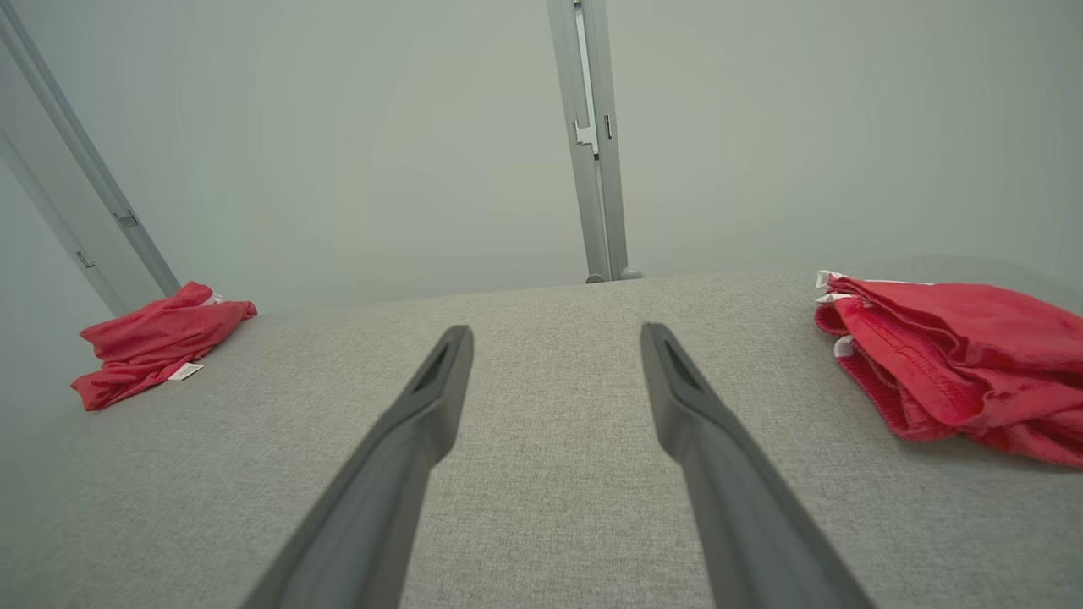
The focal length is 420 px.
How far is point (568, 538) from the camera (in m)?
0.211
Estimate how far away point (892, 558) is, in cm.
17.5
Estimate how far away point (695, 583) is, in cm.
18.4
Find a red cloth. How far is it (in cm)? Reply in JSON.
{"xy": [145, 343], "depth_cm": 43.9}
